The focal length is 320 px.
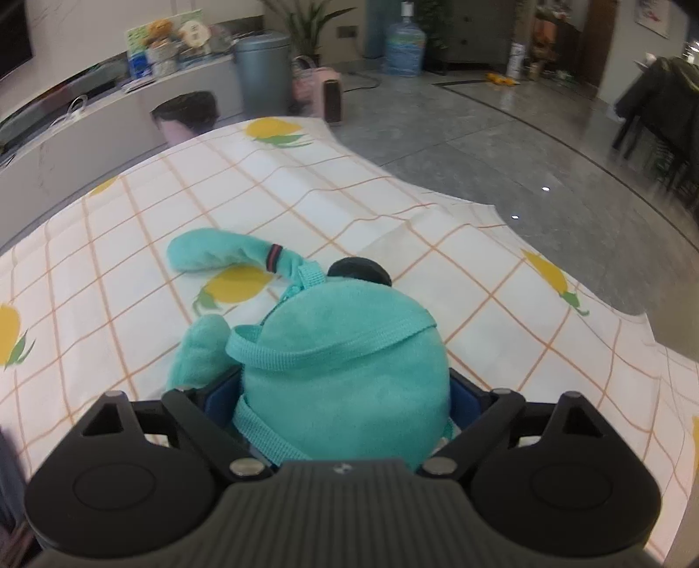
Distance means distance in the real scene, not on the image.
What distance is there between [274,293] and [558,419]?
152mm

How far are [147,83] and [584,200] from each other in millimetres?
1856

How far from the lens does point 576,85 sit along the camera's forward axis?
285.9 cm

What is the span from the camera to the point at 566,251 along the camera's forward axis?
81.7cm

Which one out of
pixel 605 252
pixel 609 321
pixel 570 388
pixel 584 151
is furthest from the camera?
pixel 584 151

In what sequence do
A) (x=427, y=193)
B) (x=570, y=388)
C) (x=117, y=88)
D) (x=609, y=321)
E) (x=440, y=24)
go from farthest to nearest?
(x=440, y=24), (x=117, y=88), (x=427, y=193), (x=609, y=321), (x=570, y=388)

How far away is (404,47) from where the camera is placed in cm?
168.8

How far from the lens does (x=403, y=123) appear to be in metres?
1.277

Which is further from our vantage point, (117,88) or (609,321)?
(117,88)

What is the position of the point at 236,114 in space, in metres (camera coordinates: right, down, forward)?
(-0.506, -0.835, 1.305)

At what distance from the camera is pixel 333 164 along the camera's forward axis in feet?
0.886

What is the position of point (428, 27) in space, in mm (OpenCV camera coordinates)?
(601, -1903, 1711)

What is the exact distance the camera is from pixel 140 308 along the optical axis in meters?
0.175

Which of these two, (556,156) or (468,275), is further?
(556,156)

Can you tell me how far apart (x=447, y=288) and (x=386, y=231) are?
5.3 cm

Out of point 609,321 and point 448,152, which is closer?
point 609,321

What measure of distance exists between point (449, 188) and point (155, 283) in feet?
3.169

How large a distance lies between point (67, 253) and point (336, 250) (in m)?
0.229

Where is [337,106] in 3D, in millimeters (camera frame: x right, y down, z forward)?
(-29, -729, 1135)

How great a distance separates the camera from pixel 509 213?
906 mm

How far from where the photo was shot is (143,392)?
0.469ft

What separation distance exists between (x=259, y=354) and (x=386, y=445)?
2.02 inches

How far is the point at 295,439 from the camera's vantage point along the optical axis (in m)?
0.099
